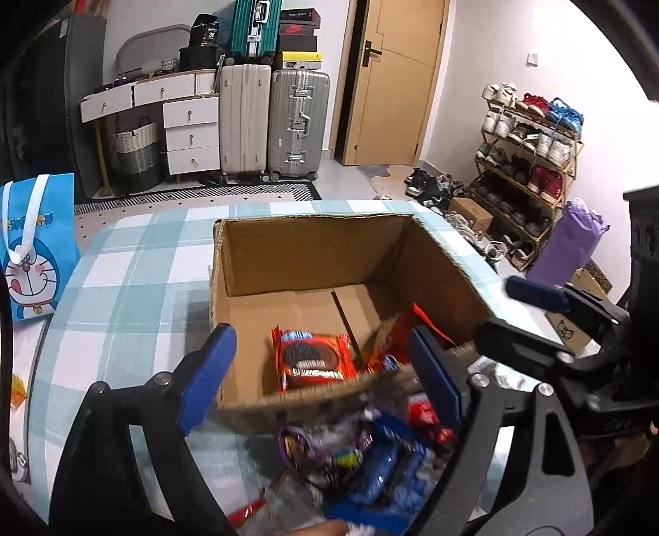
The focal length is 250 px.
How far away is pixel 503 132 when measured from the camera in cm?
137.4

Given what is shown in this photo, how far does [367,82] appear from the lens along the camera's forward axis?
5.495ft

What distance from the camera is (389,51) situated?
1.518 meters

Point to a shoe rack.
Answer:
(535, 159)

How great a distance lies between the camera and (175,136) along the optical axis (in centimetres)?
129.3

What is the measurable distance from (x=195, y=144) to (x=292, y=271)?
150.6 centimetres

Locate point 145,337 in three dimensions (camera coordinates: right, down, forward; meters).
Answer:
(-0.235, 0.103, 0.266)

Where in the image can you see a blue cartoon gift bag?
(32, 247)

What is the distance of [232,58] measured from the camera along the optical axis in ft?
3.378

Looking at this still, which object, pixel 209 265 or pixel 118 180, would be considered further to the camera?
pixel 118 180

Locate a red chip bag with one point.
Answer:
[395, 338]

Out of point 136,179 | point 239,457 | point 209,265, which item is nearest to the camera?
point 239,457

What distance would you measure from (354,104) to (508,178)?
1.372m

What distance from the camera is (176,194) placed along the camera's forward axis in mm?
1442

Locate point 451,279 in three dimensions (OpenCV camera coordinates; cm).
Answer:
(14.4, 2.2, 25.7)

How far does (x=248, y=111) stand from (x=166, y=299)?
1354 mm

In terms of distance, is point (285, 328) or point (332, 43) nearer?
point (285, 328)

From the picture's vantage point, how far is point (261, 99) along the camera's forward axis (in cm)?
124.2

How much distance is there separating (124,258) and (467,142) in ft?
8.875

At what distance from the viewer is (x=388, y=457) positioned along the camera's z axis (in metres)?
0.139

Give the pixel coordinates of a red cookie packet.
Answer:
(313, 361)

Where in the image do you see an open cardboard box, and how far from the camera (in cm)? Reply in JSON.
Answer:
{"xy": [313, 251], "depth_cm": 31.1}
